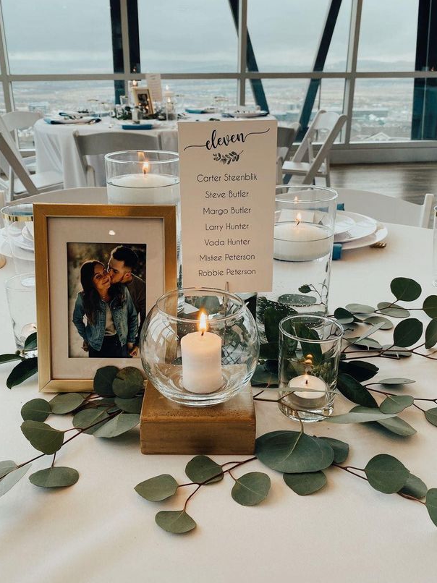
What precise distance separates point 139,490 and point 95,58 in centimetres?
600

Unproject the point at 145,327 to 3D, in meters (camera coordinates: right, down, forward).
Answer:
(-0.07, 0.04, 0.54)

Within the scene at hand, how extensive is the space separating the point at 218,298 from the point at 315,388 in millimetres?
145

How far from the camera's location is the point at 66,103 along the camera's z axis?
19.0ft

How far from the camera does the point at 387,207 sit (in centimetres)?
179

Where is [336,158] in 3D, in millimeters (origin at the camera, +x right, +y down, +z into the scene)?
(1334, -1507, 6165)

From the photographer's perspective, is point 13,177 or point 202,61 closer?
point 13,177

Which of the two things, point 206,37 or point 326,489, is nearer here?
point 326,489

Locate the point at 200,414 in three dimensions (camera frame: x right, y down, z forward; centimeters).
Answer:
(-2, 12, 52)

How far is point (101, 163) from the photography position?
3.30 metres

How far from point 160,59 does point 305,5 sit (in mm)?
1721

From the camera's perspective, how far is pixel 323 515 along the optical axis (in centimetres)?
47

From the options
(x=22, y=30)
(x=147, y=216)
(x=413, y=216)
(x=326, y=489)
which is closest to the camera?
(x=326, y=489)

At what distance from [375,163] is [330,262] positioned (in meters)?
5.91

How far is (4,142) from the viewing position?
9.06ft

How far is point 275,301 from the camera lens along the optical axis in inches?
27.9

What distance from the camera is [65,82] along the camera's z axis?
5.69 m

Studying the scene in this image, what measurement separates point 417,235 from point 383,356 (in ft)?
2.07

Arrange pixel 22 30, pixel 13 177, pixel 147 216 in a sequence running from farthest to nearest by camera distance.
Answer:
pixel 22 30, pixel 13 177, pixel 147 216

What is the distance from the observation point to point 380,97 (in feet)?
20.5

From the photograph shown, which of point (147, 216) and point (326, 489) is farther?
point (147, 216)

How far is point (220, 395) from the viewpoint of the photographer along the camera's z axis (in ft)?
1.74

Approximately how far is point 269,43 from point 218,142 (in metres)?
5.98
